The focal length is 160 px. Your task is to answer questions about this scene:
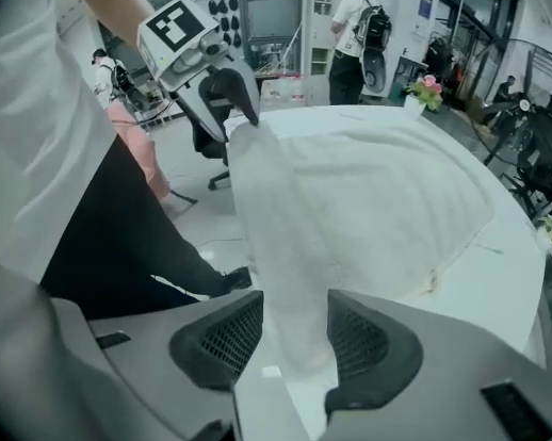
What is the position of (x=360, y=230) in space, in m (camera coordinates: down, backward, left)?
(0.013, -0.170, -0.097)

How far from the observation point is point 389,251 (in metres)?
0.152

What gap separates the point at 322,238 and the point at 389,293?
0.090 m

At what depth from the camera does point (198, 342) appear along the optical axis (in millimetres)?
58

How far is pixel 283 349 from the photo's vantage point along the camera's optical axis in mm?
116

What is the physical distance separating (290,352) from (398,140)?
44.1 cm

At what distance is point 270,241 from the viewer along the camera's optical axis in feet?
0.540

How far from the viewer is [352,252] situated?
15.6 cm

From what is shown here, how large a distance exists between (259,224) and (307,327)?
112 mm

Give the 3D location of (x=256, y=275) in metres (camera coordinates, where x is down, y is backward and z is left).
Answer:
(0.053, -0.153, 0.020)

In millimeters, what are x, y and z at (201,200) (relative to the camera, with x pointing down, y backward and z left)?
(-153, -1255, 597)

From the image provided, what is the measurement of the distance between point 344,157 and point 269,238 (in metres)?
0.197

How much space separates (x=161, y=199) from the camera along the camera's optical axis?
99.2 cm

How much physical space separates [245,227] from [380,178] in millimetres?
216

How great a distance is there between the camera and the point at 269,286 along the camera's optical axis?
0.143m

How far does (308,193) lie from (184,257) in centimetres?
48.1

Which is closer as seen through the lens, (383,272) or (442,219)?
(383,272)

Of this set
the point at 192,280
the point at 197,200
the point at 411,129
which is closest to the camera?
the point at 411,129

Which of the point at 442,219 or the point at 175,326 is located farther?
the point at 442,219

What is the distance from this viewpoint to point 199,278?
595 mm

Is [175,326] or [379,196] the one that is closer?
[175,326]

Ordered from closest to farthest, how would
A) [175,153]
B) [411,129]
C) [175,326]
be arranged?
[175,326], [411,129], [175,153]

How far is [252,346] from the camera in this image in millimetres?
98
